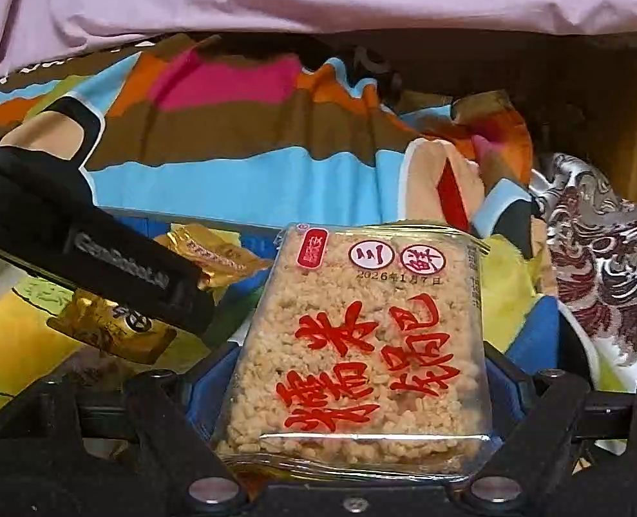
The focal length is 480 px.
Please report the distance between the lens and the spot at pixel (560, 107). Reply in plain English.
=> It's about 54.6 cm away.
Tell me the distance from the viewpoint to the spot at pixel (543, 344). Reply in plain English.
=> Estimated at 17.7 cm.
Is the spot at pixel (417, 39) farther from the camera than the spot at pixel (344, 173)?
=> yep
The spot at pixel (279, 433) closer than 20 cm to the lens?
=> yep
